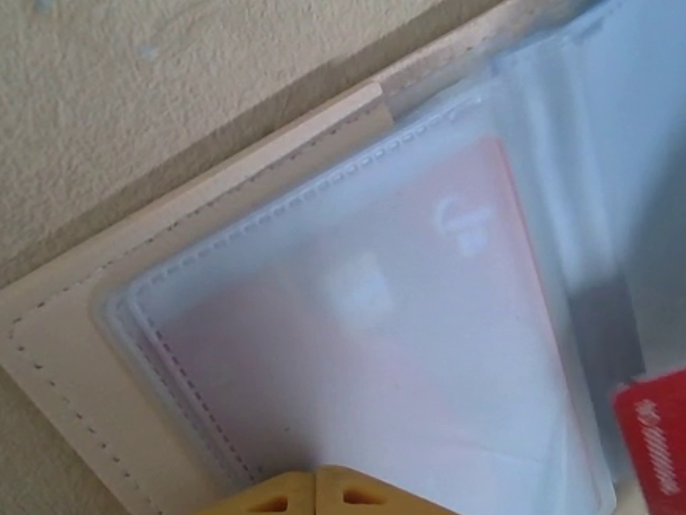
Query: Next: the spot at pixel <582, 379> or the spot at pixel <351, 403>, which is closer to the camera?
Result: spot at pixel <351, 403>
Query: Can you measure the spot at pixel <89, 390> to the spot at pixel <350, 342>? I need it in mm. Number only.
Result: 39
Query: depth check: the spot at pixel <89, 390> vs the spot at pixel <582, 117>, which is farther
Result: spot at pixel <582, 117>
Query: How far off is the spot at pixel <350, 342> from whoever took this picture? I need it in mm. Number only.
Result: 97
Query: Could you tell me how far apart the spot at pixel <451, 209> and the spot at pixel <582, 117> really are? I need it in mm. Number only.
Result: 29
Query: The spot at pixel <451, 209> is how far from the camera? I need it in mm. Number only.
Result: 100
